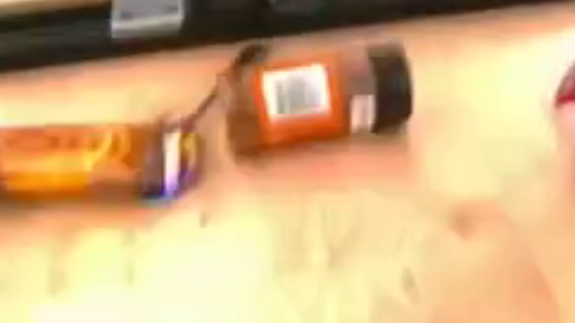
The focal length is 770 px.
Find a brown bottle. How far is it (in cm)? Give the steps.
Location: (314, 96)
Edges: (227, 103), (409, 84)
Apparent size = √((409 − 227)² + (103 − 84)²) = 183 px
True size ≈ 9.9 cm
Distance from the camera = focal length × true size ÷ apparent size = 770 × 9.9 ÷ 183 = 41.7 cm
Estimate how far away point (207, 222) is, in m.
0.39
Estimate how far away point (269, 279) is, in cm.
35.9
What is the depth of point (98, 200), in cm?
41.3
